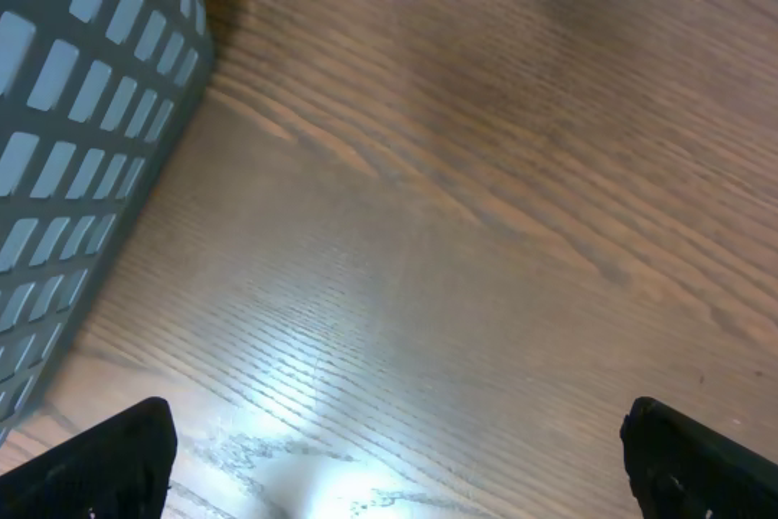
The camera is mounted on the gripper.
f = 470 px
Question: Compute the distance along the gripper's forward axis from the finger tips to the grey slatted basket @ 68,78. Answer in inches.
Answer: Roughly 4.7 inches ahead of the tips.

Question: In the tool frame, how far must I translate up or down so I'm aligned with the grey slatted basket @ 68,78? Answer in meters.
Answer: Move 0.057 meters up.

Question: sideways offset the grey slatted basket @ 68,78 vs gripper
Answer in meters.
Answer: It's 0.124 meters to the left.

